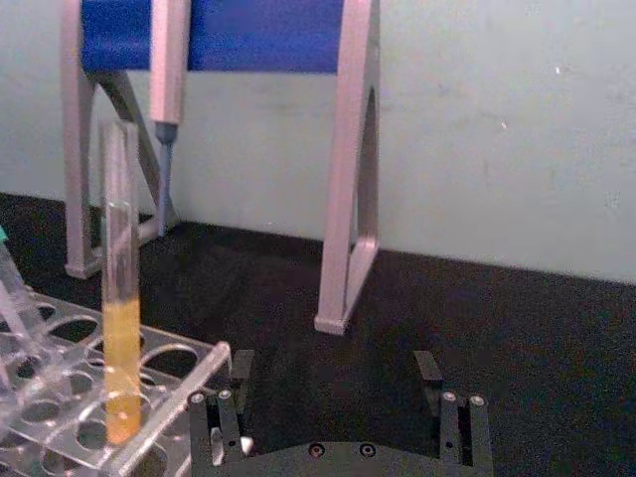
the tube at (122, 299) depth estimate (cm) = 21.1
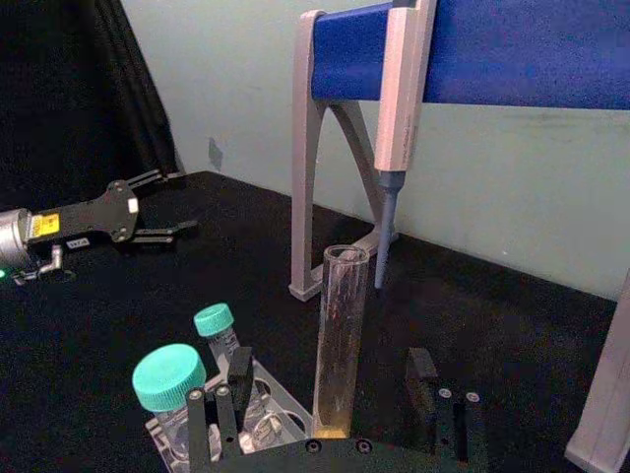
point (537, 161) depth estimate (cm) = 35.5
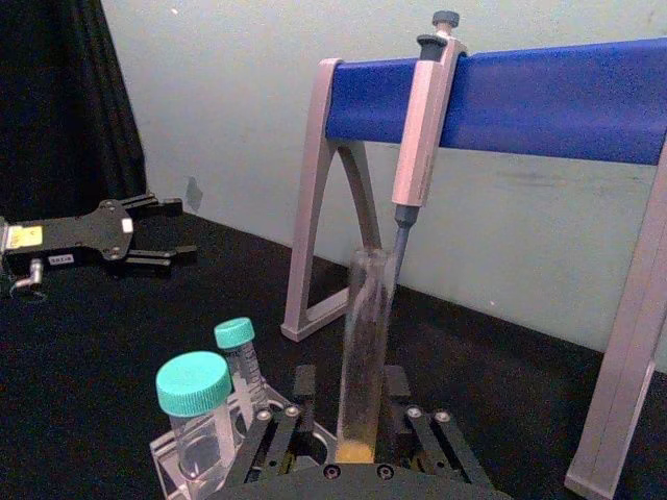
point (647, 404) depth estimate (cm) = 33.2
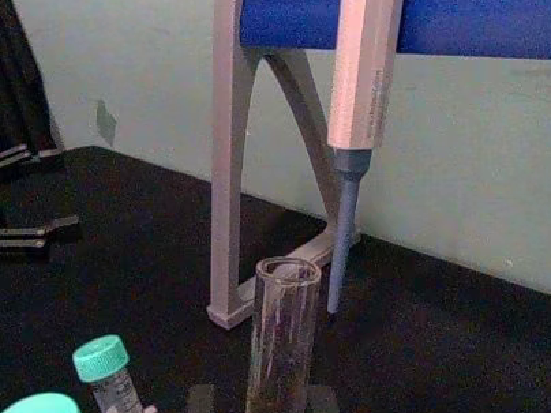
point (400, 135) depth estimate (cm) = 45.5
